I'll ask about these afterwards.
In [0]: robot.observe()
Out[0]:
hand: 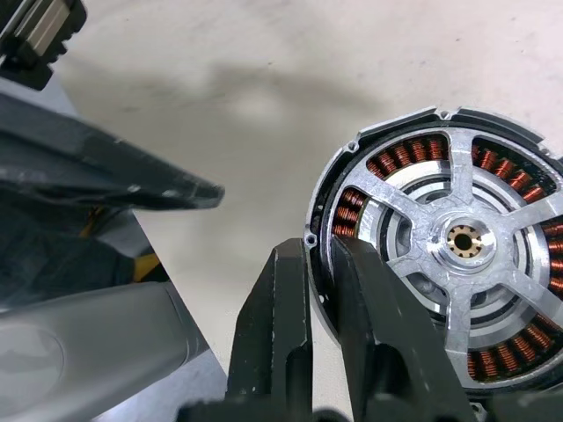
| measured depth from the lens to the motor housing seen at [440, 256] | 91 millimeters |
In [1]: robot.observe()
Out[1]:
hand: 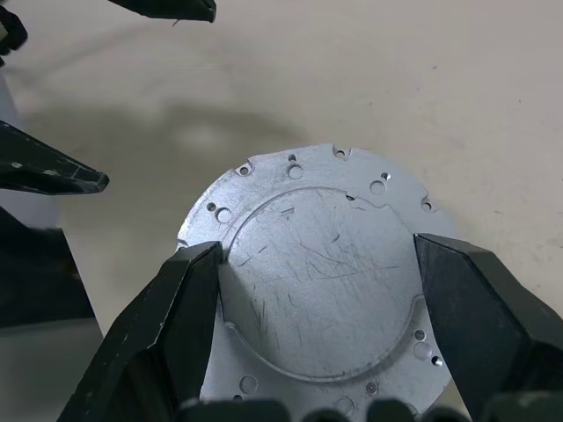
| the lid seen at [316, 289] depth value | 95 millimeters |
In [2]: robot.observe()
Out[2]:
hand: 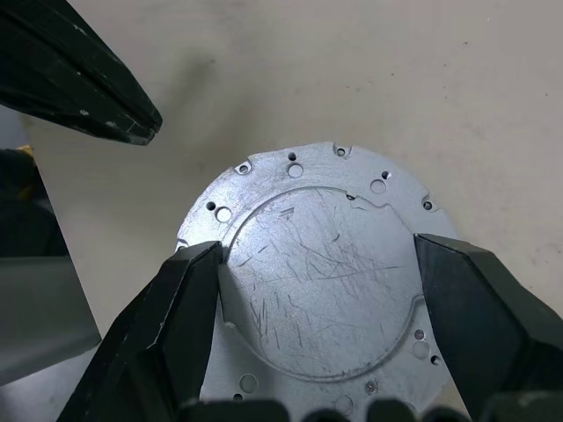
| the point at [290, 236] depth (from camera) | 101 millimeters |
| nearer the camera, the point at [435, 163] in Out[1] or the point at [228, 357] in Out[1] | the point at [228, 357] in Out[1] |
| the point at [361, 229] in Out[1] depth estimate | 100 millimeters |
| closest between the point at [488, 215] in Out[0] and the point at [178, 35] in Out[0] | the point at [488, 215] in Out[0] |
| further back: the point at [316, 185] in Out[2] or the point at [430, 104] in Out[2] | the point at [430, 104] in Out[2] |
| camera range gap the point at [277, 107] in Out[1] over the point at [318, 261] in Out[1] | 75 millimeters |
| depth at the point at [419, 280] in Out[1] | 95 millimeters |
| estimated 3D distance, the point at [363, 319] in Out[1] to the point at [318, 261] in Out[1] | 20 millimeters |
